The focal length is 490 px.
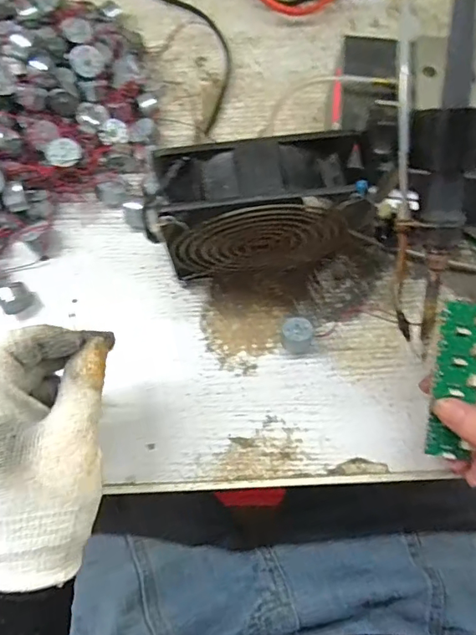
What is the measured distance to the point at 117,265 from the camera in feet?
1.246

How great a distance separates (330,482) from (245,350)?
108 millimetres

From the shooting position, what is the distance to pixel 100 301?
372 millimetres

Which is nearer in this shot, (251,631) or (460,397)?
(460,397)

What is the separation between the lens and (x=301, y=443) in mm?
347

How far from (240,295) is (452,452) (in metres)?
0.178

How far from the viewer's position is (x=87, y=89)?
1.268 feet

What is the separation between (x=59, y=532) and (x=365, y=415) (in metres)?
0.215

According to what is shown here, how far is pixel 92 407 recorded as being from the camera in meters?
0.258

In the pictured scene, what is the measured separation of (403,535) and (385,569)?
3.4cm

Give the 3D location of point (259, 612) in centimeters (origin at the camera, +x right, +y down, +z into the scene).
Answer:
(1.7, 23.1, 39.2)

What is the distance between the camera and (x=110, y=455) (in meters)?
0.344

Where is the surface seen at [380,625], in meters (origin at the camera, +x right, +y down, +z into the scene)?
(0.118, 0.255, 0.417)

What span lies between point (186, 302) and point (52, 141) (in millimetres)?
160

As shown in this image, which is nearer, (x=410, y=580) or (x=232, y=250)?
(x=232, y=250)

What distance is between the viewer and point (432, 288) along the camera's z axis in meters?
0.274

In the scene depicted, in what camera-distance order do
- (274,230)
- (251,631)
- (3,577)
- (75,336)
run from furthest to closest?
(251,631) → (274,230) → (75,336) → (3,577)

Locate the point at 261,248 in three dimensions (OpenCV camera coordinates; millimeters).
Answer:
(16, -46, 325)

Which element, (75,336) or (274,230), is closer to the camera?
(75,336)

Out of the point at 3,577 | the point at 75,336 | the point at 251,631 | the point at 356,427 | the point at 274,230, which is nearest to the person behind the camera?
the point at 3,577

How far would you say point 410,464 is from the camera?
0.344 metres

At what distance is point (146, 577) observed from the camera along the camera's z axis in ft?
1.318

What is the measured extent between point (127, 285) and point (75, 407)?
0.142 meters
